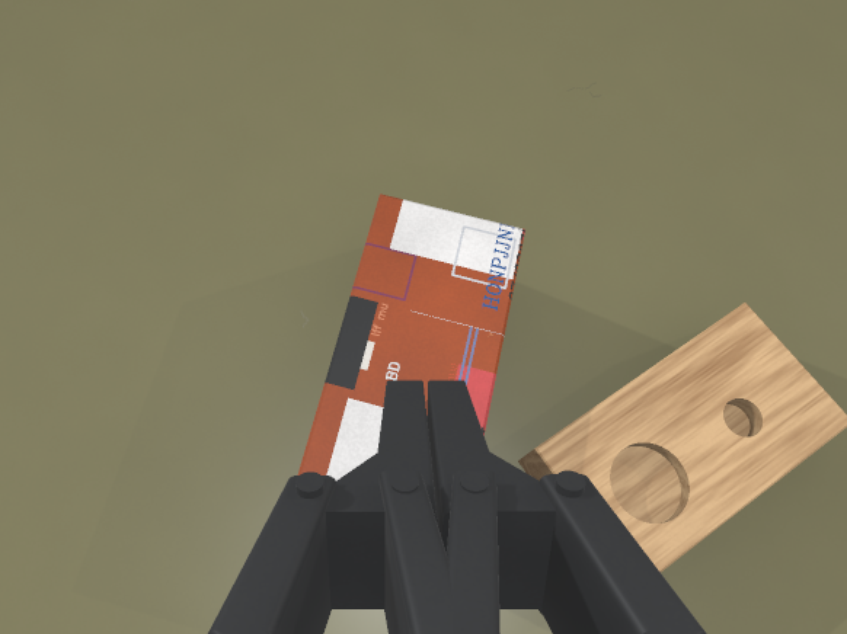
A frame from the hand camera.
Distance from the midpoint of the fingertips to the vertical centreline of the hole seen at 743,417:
90 mm
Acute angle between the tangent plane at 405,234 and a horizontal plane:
0 deg
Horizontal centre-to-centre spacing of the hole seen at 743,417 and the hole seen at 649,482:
32 mm
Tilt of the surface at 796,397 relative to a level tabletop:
0 deg
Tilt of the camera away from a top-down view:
21 deg
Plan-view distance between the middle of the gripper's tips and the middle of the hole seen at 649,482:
62 mm
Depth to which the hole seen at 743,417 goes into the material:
7 mm
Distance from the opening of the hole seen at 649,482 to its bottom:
5 mm
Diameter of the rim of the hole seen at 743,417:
10 mm
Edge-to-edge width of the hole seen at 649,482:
20 mm
